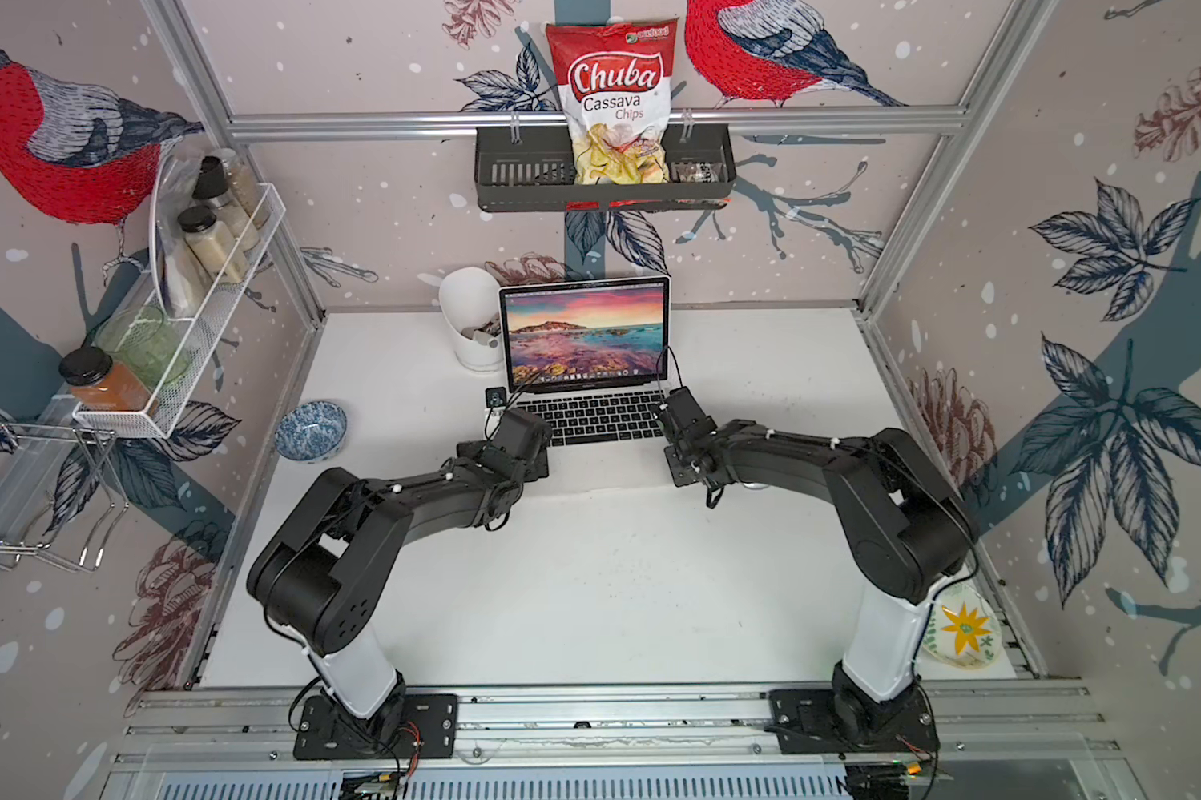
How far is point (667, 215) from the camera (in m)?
1.145
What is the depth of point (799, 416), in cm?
107.3
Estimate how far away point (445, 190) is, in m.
1.082
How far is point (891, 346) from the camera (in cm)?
121.9
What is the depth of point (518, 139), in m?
0.946
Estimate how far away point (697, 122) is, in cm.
92.2
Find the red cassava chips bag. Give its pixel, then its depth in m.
(618, 101), 0.840 m
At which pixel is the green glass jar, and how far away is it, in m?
(159, 353), 0.678 m
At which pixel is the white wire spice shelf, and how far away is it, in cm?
(211, 221), 76.1 cm
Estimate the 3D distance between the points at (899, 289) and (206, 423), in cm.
130.6
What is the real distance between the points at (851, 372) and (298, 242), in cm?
111.2
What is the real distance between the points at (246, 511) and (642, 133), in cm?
90.5
